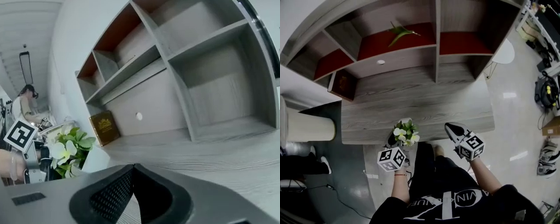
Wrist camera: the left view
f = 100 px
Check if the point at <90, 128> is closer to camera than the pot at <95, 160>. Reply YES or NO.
NO.
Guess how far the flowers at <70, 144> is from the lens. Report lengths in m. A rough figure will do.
0.16 m.
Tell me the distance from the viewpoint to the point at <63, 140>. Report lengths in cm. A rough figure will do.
17 cm.
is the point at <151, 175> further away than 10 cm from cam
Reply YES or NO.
NO.
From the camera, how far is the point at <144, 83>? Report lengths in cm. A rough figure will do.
49 cm.
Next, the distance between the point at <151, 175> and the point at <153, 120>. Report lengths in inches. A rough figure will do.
18 in.
